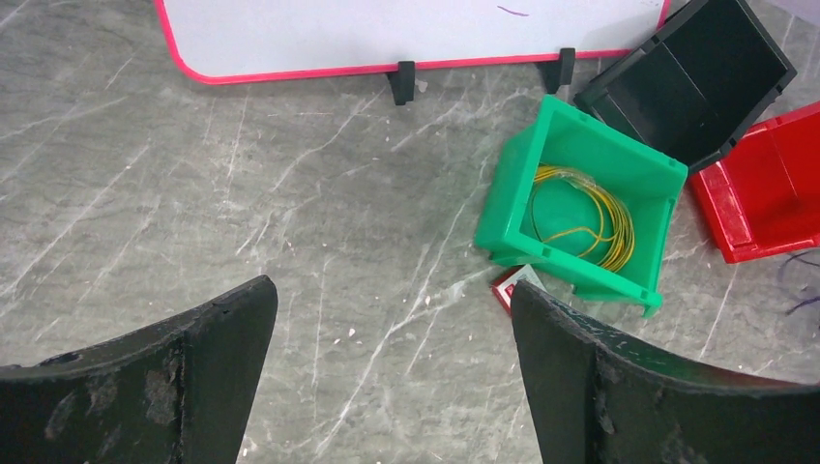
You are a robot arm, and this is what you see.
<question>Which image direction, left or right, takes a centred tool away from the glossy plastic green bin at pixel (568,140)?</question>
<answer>left</answer>
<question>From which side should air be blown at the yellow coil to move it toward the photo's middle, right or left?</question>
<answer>right</answer>
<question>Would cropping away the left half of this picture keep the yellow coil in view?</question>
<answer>yes</answer>
